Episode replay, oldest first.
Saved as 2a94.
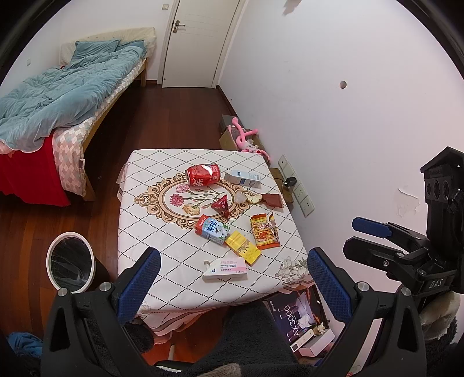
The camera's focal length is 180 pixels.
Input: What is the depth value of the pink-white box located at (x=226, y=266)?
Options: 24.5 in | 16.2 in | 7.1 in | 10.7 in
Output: 16.2 in
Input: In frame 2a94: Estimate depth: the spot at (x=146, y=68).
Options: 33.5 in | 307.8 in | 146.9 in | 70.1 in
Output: 70.1 in
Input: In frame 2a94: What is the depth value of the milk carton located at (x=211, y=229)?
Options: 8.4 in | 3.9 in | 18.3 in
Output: 18.3 in
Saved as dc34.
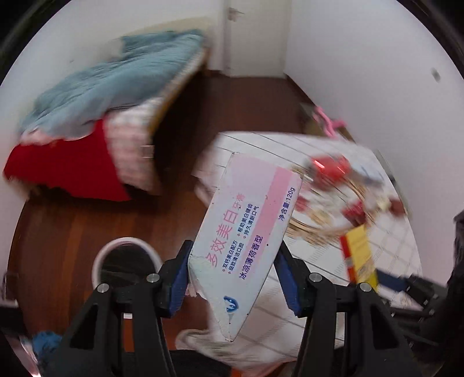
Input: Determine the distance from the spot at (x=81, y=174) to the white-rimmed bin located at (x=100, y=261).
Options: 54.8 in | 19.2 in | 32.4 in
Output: 19.2 in
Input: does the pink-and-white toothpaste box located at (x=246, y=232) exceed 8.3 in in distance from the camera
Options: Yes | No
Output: No
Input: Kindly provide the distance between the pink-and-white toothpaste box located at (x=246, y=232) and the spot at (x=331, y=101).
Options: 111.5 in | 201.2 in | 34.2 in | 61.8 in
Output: 61.8 in
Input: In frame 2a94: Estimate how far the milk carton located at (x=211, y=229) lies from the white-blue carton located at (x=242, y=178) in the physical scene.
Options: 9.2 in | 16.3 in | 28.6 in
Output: 9.2 in
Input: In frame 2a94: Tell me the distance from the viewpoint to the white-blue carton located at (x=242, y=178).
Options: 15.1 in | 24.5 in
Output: 24.5 in
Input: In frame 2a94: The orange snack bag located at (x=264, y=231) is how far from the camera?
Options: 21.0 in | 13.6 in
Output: 21.0 in
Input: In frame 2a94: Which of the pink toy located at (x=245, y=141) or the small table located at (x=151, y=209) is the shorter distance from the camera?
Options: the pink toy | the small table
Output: the small table
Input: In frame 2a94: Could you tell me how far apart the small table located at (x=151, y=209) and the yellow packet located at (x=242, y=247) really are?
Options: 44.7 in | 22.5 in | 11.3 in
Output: 11.3 in
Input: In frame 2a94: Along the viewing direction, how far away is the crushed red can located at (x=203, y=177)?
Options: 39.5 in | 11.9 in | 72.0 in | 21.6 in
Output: 21.6 in
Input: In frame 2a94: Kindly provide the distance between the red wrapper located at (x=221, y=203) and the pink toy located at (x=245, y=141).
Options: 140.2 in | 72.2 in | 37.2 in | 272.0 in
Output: 37.2 in
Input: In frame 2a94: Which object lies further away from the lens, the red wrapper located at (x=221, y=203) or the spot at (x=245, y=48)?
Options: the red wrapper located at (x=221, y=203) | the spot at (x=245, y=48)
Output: the spot at (x=245, y=48)
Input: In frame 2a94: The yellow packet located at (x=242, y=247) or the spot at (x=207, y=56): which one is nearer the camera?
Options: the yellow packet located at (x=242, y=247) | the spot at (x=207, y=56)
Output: the yellow packet located at (x=242, y=247)
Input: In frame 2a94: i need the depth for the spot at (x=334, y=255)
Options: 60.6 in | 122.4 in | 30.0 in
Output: 30.0 in
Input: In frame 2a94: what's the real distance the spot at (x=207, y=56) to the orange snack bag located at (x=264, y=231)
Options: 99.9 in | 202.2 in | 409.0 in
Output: 99.9 in
